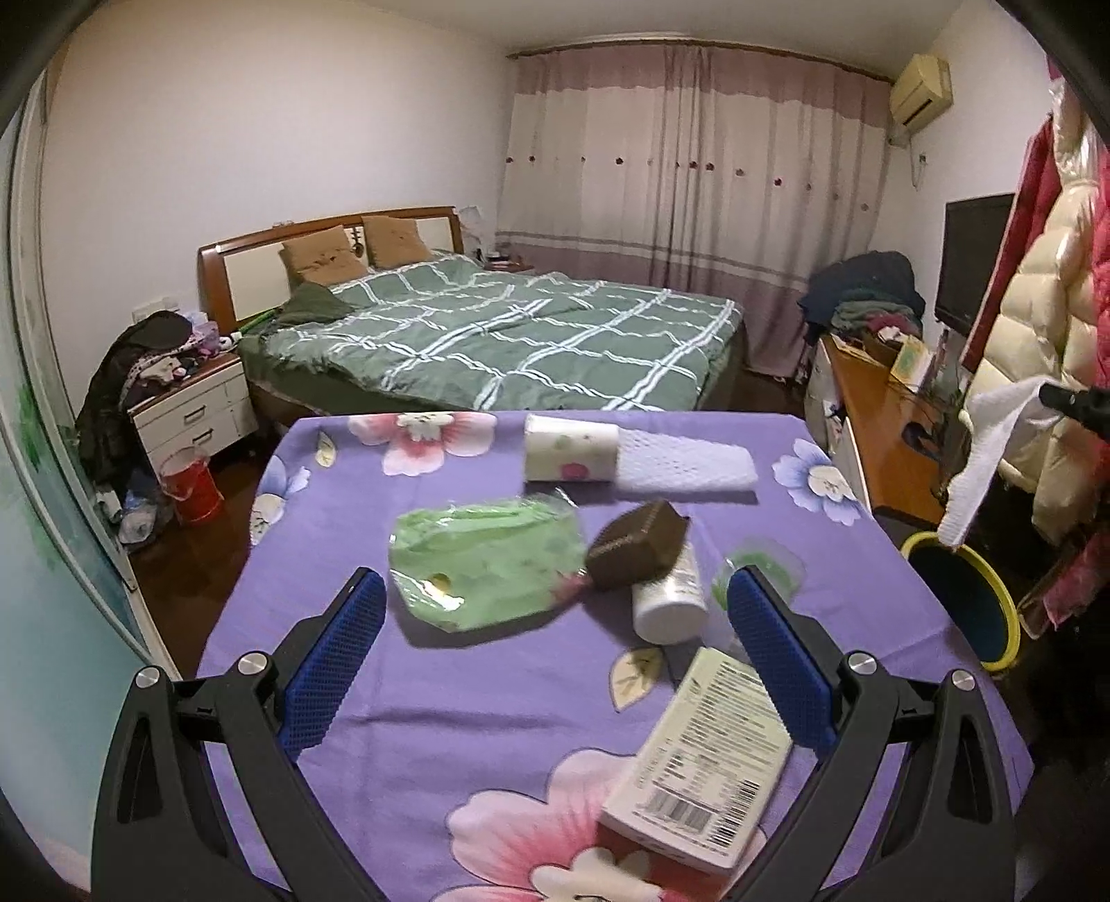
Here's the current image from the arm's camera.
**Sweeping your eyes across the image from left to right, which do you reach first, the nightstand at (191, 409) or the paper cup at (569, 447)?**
the nightstand

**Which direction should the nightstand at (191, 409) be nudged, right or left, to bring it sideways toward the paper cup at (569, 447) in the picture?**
right

